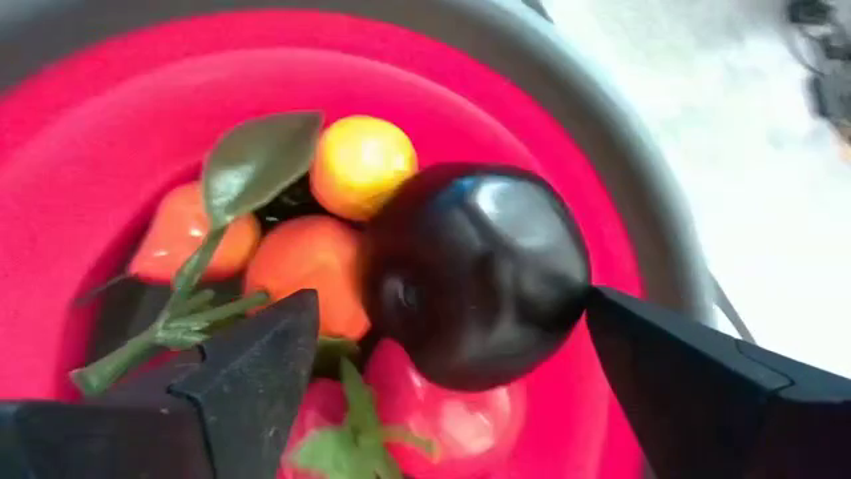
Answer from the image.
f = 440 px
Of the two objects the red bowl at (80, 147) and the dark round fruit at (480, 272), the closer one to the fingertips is the dark round fruit.
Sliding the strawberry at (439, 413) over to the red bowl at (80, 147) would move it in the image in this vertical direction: up.
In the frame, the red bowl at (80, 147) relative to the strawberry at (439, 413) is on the left.
